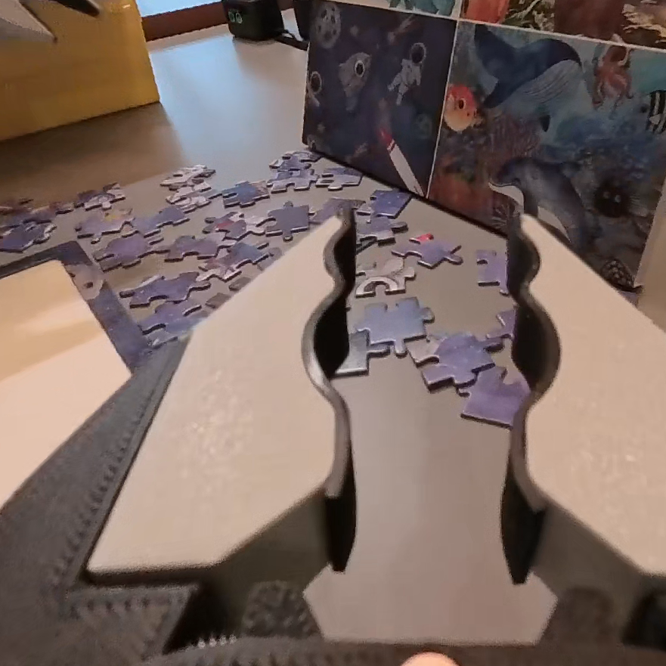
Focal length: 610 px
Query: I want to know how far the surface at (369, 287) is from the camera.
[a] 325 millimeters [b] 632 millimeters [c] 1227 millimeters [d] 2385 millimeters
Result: a
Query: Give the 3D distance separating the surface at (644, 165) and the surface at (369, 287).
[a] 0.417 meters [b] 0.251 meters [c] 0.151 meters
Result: c
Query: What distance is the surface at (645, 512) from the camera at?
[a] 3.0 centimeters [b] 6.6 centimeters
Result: b
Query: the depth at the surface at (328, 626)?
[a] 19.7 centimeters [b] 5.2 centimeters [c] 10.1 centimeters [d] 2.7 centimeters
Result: a
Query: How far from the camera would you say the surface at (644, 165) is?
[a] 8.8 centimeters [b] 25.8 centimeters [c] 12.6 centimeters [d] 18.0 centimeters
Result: b
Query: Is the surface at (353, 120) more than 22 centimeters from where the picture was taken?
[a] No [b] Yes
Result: b
